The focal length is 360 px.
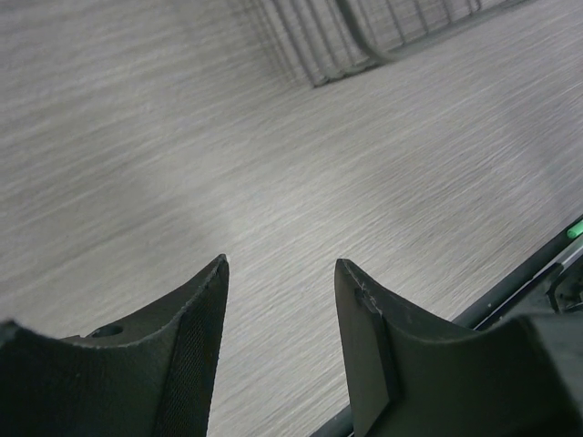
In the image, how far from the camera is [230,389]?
28.0 cm

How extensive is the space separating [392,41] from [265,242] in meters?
0.223

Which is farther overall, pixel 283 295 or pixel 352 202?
pixel 352 202

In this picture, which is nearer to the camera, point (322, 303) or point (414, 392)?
point (414, 392)

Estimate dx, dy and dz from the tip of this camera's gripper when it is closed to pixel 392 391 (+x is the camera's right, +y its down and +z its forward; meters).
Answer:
(0.024, 0.017, -0.077)

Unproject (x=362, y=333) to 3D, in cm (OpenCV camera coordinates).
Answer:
(1.9, 3.1, 9.8)

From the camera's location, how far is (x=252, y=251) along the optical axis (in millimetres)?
285

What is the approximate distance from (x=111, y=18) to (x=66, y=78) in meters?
0.052

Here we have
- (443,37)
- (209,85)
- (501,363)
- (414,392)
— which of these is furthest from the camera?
(443,37)

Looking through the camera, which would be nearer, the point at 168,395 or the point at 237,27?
the point at 168,395

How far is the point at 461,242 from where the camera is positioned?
373 millimetres

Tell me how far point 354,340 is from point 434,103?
12.42 inches

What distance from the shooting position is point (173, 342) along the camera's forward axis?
0.240ft

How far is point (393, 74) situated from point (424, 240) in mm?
163

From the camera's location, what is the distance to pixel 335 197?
31.3cm

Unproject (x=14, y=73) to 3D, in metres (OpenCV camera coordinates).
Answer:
(-0.175, -0.092, 0.222)

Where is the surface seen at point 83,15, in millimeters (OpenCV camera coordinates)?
(-139, -137, 236)

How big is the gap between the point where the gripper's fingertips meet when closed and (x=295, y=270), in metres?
0.153

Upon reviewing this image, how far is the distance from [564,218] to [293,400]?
0.397 meters

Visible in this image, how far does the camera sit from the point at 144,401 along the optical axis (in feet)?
0.198

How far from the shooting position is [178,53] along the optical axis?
0.852 ft

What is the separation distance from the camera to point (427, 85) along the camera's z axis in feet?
1.153

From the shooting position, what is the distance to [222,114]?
27.3cm

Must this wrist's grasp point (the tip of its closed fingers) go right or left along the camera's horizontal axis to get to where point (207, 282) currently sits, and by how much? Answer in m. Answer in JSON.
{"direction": "left", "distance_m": 0.023}

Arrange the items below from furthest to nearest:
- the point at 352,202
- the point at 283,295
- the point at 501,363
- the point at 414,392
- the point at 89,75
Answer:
the point at 352,202 > the point at 283,295 > the point at 89,75 > the point at 414,392 > the point at 501,363

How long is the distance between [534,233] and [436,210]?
0.507 feet

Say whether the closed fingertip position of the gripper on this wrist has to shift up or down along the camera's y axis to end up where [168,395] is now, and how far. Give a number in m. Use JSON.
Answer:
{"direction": "down", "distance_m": 0.017}
